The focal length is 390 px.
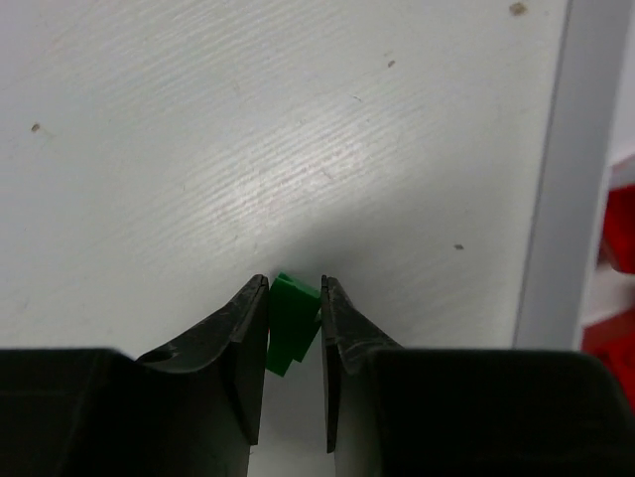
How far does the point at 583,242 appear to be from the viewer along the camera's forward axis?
0.127 meters

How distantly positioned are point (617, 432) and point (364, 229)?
0.443ft

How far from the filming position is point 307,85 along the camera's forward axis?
16.0 cm

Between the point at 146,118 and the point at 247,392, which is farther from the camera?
the point at 146,118

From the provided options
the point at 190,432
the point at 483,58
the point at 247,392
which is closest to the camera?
the point at 190,432

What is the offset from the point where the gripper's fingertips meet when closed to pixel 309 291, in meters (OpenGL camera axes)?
(0.005, -0.002, -0.002)

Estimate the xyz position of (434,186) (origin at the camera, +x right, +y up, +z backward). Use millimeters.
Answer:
(51, 23, -161)

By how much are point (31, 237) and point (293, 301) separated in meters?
0.120

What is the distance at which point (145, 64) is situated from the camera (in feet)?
0.531

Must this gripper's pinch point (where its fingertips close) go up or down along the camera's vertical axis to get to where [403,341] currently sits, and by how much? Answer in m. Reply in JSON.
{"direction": "down", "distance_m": 0.025}

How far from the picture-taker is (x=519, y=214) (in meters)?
0.160

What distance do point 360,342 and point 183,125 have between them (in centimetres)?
12.4

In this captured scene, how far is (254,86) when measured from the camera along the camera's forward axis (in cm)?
16.1

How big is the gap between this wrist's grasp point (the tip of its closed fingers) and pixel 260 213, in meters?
0.036

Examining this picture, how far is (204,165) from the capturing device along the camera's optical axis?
0.164 m

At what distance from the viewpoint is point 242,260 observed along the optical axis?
0.165 m

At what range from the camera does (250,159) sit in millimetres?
163

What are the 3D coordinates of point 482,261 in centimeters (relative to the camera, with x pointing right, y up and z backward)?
(7.2, -0.8, -16.2)

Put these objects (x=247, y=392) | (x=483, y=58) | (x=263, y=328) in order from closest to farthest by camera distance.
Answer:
(x=247, y=392) → (x=263, y=328) → (x=483, y=58)

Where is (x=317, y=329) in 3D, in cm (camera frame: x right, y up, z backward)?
(0.3, -3.3, -14.8)

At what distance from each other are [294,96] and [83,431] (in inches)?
5.82

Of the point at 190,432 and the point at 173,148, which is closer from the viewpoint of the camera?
the point at 190,432

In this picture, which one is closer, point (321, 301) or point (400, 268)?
point (321, 301)

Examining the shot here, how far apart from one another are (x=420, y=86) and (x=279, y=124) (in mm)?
60

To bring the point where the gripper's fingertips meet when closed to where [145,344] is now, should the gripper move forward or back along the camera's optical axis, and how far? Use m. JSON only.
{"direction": "forward", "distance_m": 0.020}

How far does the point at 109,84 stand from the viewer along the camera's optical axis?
16.3 cm

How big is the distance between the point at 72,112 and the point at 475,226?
177 mm
